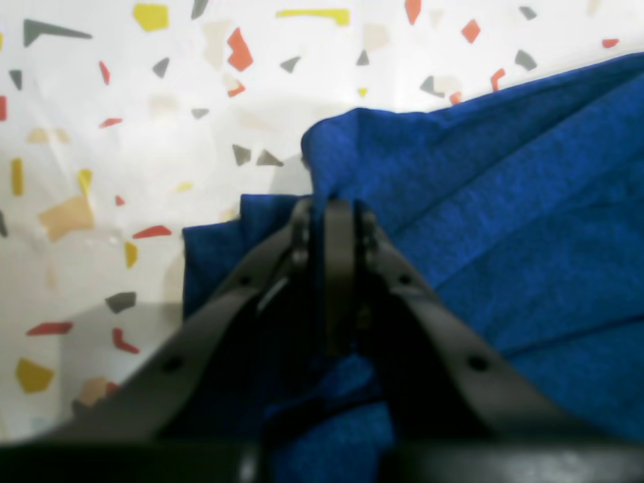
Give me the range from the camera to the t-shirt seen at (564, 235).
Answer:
Approximately 14.1 cm.
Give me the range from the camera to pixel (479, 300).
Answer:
Approximately 13.7 cm.
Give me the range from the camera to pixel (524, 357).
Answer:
Approximately 13.9 cm.
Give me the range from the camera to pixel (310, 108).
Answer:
Approximately 14.4 cm.
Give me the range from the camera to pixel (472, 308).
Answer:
Approximately 13.6 cm.
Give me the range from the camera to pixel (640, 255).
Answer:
Approximately 14.3 cm.
